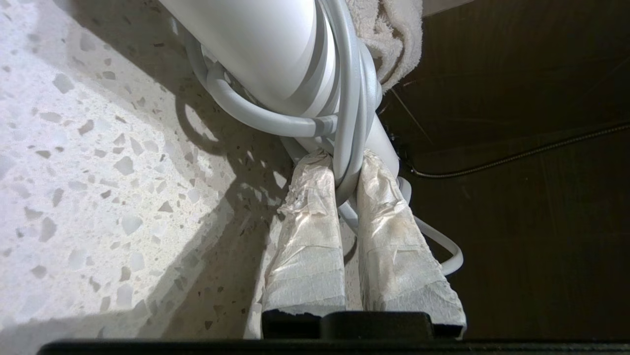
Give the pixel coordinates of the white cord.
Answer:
(352, 124)

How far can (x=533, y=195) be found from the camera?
86.2 centimetres

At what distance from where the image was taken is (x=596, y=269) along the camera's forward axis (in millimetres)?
781

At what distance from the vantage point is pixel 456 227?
931 millimetres

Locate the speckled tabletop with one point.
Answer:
(89, 173)

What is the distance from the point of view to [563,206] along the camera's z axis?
0.84 metres

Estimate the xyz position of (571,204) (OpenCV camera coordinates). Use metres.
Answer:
(0.687, 0.069, 0.840)

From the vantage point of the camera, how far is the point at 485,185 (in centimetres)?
87.2

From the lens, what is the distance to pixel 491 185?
86.9cm

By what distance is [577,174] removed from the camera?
33.35 inches

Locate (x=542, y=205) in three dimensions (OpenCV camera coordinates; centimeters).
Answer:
(62.1, 7.1, 85.7)

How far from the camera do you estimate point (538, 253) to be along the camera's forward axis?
85.2cm
